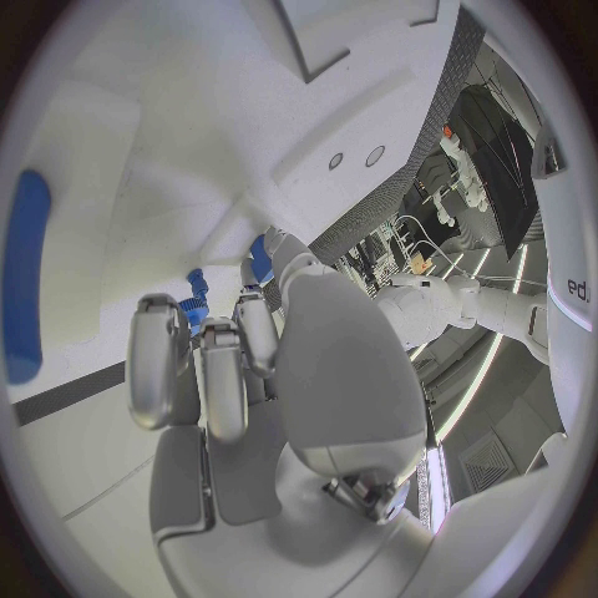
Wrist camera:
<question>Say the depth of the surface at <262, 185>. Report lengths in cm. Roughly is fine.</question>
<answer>9 centimetres</answer>
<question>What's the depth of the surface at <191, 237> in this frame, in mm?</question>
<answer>90 millimetres</answer>
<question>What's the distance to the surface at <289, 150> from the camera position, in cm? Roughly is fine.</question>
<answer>8 centimetres</answer>
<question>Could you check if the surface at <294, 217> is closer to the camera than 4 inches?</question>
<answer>no</answer>
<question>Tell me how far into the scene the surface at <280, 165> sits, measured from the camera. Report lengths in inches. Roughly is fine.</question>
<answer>3 inches</answer>
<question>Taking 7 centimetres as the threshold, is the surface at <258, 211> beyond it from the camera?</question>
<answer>yes</answer>
